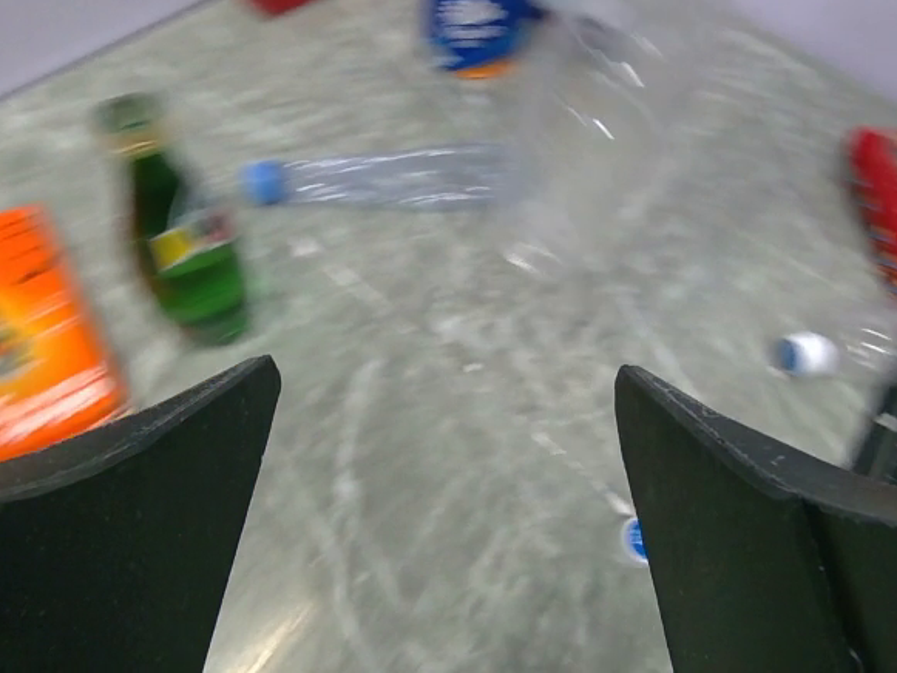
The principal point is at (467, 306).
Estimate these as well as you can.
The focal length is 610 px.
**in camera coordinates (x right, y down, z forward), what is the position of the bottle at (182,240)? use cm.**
(-15.4, -3.6, 32.5)

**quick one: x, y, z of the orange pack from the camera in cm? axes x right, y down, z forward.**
(-26.0, 4.6, 37.2)

